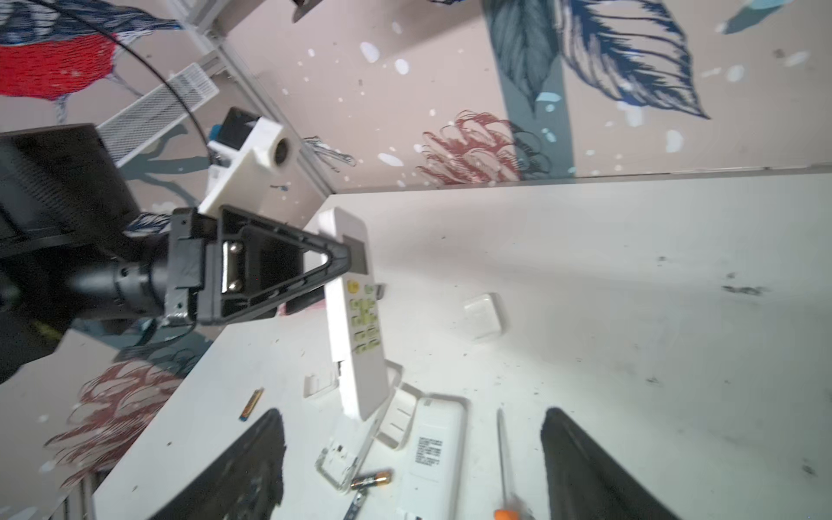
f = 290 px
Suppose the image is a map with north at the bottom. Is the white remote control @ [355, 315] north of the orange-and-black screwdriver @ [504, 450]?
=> no
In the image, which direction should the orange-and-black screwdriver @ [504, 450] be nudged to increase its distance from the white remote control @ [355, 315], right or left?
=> right
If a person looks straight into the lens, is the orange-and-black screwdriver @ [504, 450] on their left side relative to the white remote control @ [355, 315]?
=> yes
